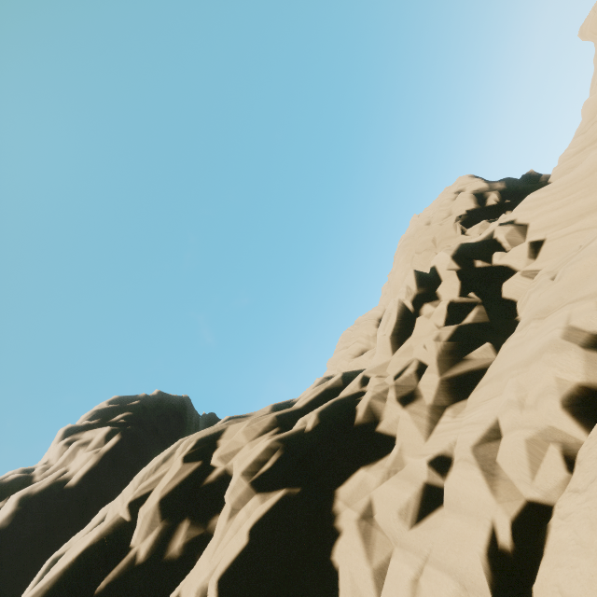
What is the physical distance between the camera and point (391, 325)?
1394 centimetres

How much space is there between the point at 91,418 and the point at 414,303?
4291cm

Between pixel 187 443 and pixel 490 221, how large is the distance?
775 inches

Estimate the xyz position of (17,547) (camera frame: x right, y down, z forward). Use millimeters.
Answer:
(-20669, 18270, 21938)

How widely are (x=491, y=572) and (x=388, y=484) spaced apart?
306 cm

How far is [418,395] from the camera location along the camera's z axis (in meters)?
10.1

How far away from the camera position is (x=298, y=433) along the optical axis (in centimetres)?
1069

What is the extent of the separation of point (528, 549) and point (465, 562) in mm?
1177

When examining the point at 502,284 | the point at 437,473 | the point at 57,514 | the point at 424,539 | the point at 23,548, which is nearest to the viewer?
the point at 424,539

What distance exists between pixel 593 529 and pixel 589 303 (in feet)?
16.4

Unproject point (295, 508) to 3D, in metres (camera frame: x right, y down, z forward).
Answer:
(-0.10, 6.34, 9.00)

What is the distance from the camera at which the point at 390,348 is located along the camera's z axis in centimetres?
1381

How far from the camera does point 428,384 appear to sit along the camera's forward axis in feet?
33.1

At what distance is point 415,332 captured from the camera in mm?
13281

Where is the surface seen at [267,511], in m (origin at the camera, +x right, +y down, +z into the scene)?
(-0.93, 6.35, 8.90)

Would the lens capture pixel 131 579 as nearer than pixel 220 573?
No

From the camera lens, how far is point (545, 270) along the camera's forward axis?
37.5ft

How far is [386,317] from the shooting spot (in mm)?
14734

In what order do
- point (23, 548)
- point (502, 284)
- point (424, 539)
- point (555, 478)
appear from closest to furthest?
1. point (555, 478)
2. point (424, 539)
3. point (502, 284)
4. point (23, 548)

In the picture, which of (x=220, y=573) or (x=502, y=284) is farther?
(x=502, y=284)

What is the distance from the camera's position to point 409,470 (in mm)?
8234

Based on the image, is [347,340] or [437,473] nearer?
[437,473]

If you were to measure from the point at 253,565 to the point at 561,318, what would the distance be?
10.3 meters
